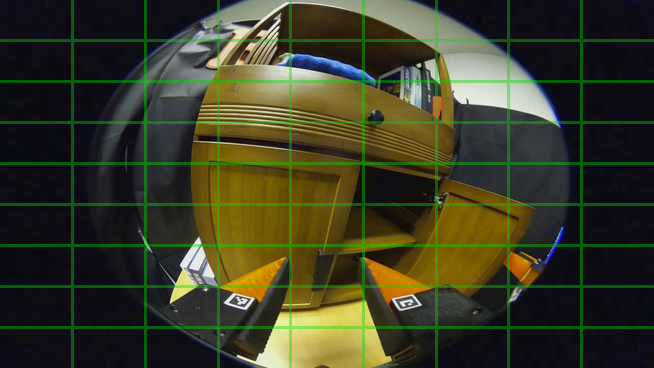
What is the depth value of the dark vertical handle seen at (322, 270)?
30.5cm
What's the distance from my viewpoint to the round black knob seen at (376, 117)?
23.1cm
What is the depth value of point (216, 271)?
24.2cm
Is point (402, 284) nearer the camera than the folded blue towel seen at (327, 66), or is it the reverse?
point (402, 284)
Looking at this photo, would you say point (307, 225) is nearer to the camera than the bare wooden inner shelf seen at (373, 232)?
yes
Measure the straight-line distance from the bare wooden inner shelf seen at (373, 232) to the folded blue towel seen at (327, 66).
45.1cm
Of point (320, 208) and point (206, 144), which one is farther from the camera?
point (320, 208)
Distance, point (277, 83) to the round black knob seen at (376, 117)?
16.5cm
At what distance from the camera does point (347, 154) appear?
25.4cm
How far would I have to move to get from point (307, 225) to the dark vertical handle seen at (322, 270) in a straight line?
12.9cm
